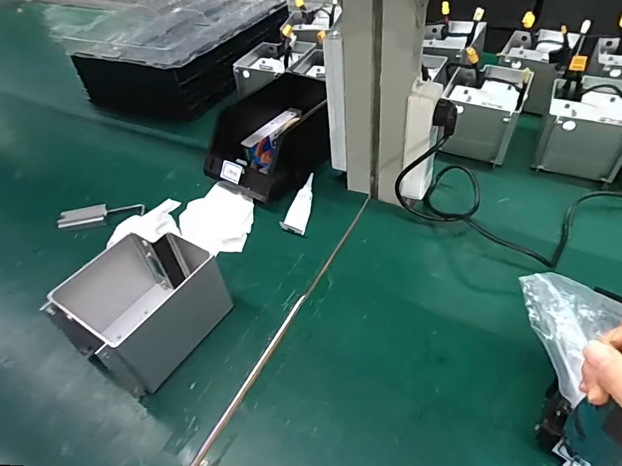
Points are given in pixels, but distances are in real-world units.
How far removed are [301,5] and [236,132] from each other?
0.506m

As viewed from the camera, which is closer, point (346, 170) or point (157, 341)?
point (157, 341)

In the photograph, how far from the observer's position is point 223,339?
0.531 meters

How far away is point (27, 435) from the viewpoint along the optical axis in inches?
18.90

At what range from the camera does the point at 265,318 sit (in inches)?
21.63

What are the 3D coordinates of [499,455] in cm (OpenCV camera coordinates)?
(18.7, 22.1, 42.0)

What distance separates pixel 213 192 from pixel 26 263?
0.314 m

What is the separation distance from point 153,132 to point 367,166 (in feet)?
1.638

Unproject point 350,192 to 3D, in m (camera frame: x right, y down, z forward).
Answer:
(0.066, -0.067, 0.706)

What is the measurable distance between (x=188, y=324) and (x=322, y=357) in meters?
0.164

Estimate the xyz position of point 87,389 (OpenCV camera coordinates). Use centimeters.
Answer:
(-26.5, 18.5, 50.2)

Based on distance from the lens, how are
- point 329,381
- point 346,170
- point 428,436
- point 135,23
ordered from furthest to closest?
point 135,23, point 346,170, point 329,381, point 428,436

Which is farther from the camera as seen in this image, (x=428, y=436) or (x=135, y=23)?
(x=135, y=23)

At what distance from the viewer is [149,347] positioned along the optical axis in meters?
0.455

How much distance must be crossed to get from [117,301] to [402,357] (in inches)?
14.68

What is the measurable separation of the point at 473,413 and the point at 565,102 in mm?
554

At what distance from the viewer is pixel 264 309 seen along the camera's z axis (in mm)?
559

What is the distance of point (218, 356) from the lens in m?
0.515

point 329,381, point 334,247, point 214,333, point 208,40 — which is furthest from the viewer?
point 208,40

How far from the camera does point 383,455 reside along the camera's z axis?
43.2 centimetres

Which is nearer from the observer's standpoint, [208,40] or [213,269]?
[213,269]

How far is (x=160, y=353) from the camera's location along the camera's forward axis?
0.472 metres

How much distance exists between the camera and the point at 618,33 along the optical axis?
81.8cm
